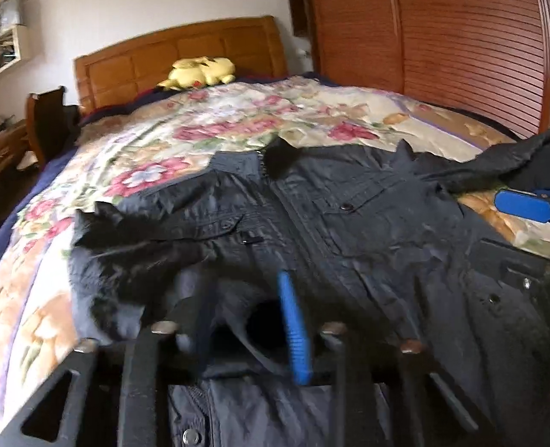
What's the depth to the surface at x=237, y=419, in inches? Roughly 6.1 in from the viewpoint.
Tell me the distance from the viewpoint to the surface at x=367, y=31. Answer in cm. It's about 97.9 cm away.
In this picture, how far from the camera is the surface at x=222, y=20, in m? 1.361 m from the camera.
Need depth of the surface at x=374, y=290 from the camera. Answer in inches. I'd say 9.7 in.
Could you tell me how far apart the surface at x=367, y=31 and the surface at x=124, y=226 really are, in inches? My estimate is 52.1 in.
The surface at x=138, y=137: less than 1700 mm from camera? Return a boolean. True
